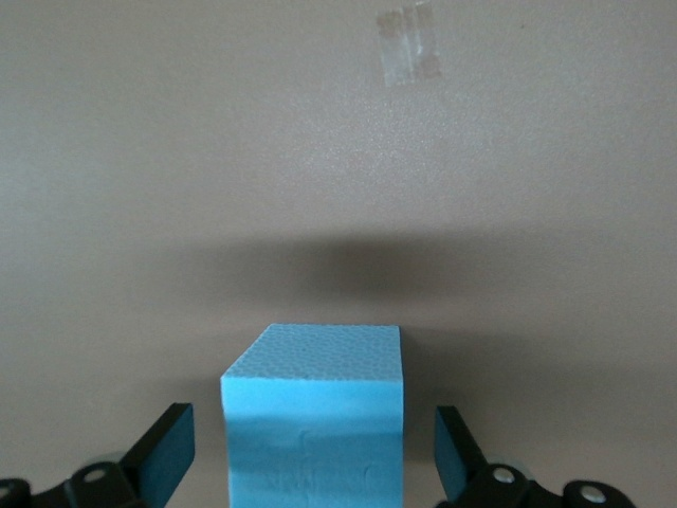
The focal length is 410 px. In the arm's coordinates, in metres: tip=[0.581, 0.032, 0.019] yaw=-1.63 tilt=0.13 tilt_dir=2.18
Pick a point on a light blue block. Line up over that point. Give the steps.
Light blue block: at (313, 396)
Where the gripper would land: (316, 413)
Gap right in the picture ≈ 0.005 m
Gap up in the picture ≈ 0.026 m
Picture right, in the arm's axes = (cos(yaw), sin(yaw)) = (cos(-1.63), sin(-1.63)) = (-0.059, -0.998)
Picture up, in the arm's axes = (-sin(yaw), cos(yaw)) = (0.998, -0.059)
Move = gap right * picture right + gap up * picture up = 0.005 * (-0.059, -0.998) + 0.026 * (0.998, -0.059) = (0.026, -0.007) m
Goal = tip + move = (0.581, 0.032) + (0.026, -0.007) = (0.607, 0.025) m
Length of the move = sqrt(0.026^2 + (-0.007)^2) = 0.027 m
Lined up already (within 0.02 m)? 0.027 >= 0.02, so no
